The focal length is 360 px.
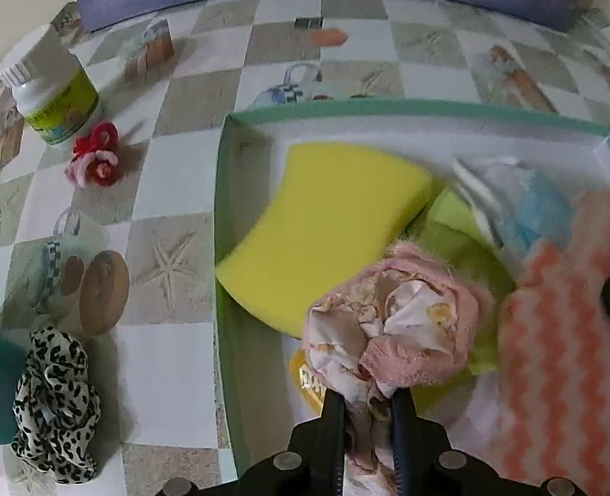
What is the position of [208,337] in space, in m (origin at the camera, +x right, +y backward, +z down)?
(-0.052, -0.179, 0.045)

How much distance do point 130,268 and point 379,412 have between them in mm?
170

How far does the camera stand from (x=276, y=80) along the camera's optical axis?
9.76 inches

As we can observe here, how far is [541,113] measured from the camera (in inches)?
7.73

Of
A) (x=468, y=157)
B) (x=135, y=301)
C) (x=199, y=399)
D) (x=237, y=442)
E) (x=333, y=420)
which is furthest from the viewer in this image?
(x=468, y=157)

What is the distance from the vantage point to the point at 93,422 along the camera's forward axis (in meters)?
0.15

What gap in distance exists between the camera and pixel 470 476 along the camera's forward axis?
58 millimetres

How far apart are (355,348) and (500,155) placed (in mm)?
190

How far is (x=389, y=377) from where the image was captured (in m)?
0.09

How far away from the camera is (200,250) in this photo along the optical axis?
7.80 inches

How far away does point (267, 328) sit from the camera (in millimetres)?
175

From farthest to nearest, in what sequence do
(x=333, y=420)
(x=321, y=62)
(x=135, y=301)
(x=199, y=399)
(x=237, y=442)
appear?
(x=321, y=62), (x=135, y=301), (x=199, y=399), (x=237, y=442), (x=333, y=420)

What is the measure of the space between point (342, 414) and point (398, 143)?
177 millimetres

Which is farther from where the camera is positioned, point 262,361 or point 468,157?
point 468,157

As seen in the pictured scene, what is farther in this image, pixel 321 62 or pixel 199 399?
pixel 321 62

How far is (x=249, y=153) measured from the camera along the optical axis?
0.22 metres

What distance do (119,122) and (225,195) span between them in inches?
5.73

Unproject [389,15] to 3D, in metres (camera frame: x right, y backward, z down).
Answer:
(0.069, -0.282, -0.226)

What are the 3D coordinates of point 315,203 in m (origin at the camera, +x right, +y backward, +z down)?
(0.005, -0.160, -0.020)

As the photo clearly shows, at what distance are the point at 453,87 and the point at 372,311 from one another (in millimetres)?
223

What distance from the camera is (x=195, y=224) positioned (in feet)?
0.67

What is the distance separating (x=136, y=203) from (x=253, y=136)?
86mm

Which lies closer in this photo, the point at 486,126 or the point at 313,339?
the point at 313,339
